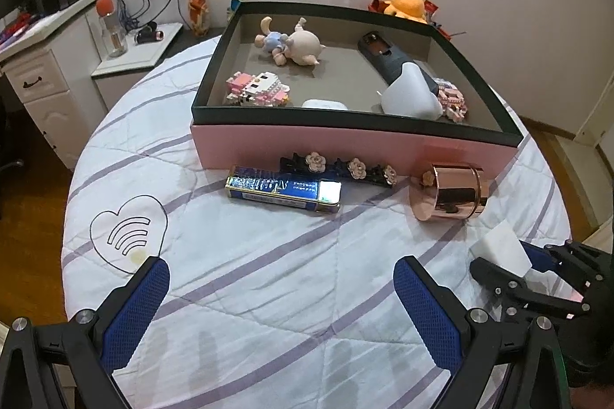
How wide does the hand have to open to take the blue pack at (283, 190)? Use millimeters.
22 mm.
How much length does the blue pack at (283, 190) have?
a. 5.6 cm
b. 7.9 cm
b
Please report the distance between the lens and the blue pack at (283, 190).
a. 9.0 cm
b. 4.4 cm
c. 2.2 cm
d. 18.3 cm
d
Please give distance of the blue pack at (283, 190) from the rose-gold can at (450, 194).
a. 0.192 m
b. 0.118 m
b
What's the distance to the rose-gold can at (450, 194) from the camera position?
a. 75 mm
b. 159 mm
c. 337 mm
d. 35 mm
b
